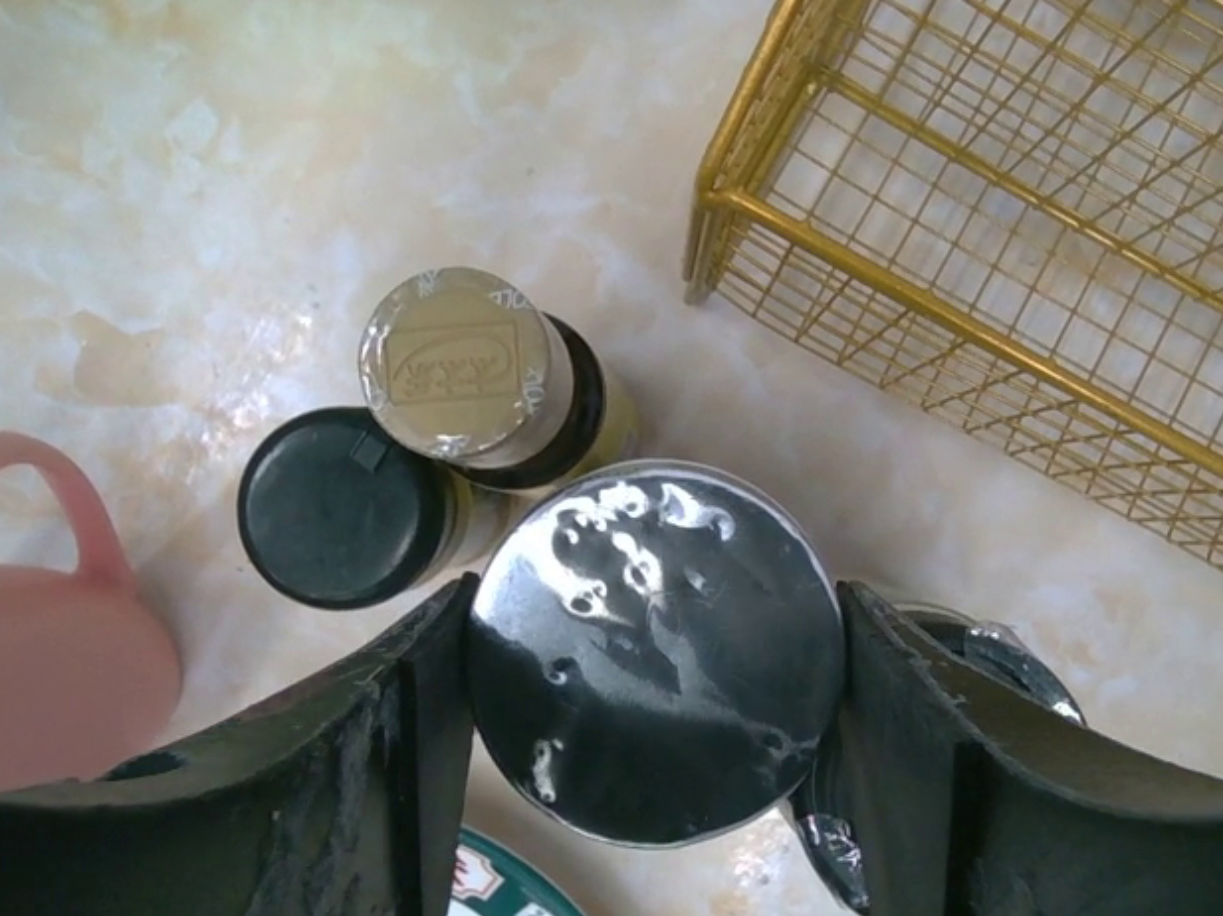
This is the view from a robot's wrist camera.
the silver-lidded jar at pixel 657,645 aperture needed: 5.5 cm
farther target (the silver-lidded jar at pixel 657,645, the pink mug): The pink mug
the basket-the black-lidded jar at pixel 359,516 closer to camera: The black-lidded jar
